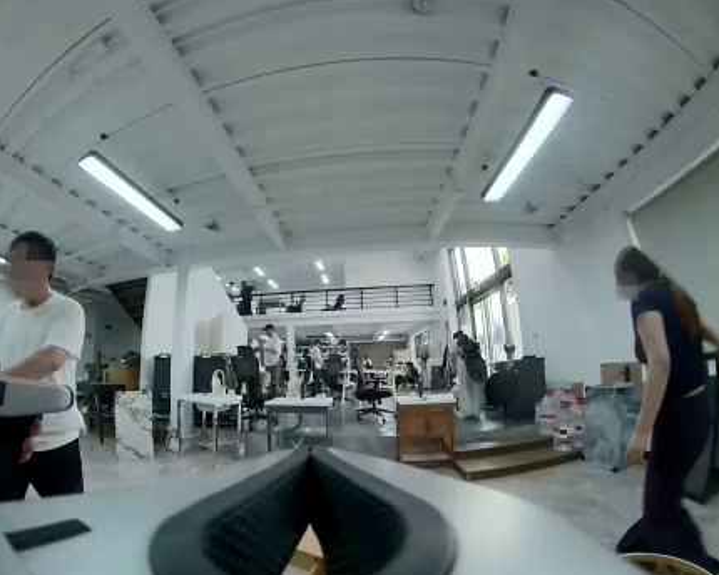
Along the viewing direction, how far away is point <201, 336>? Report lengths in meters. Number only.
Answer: 4.3
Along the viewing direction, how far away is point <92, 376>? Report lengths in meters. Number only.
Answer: 2.7
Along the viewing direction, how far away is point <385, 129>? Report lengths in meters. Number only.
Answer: 1.9
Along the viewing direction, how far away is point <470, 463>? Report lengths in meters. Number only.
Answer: 2.2
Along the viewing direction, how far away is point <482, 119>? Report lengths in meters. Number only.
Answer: 1.7
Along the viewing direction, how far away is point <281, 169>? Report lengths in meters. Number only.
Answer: 2.2
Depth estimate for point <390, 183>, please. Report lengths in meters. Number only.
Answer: 2.6
